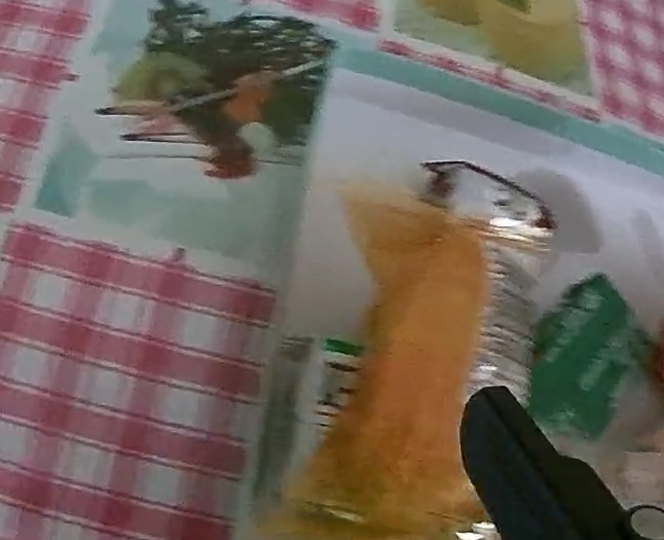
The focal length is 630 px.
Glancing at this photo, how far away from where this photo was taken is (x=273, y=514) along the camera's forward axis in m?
0.180

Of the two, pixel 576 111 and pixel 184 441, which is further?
pixel 576 111

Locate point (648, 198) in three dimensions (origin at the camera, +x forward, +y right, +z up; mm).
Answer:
(286, 159, 32)

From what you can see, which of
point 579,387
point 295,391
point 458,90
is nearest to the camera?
point 295,391

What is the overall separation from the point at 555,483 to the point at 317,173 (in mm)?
169

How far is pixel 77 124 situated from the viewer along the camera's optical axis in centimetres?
21.7

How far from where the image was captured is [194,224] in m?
0.219

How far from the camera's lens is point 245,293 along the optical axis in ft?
0.712

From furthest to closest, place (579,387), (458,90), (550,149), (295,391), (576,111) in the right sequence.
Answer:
(576,111) > (550,149) > (458,90) > (579,387) > (295,391)

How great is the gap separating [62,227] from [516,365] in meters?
0.153

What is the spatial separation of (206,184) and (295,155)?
0.037 metres

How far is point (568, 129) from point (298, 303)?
0.141m

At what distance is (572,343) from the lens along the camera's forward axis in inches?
8.52

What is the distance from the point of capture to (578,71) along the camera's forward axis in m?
0.302

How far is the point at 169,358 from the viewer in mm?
202

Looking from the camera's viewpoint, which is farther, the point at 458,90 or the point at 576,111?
the point at 576,111

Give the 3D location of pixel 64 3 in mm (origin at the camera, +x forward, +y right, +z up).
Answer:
(231, -110, 112)

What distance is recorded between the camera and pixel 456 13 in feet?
0.950

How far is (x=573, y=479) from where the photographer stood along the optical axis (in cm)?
8.5

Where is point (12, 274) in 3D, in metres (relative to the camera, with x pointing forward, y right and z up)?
(0.194, -0.107, -0.003)

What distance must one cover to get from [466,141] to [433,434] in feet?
0.502

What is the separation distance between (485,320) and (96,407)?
123 millimetres

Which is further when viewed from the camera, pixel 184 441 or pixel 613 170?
pixel 613 170
